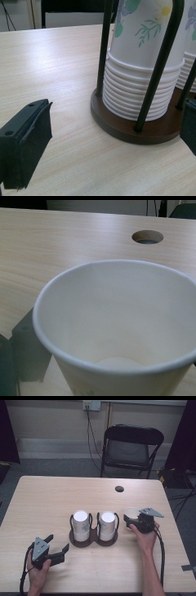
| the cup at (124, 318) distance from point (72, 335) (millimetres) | 34 |
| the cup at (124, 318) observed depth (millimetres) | 111 |
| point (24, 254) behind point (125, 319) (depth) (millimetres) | 166 |
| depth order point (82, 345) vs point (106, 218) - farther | point (106, 218) |
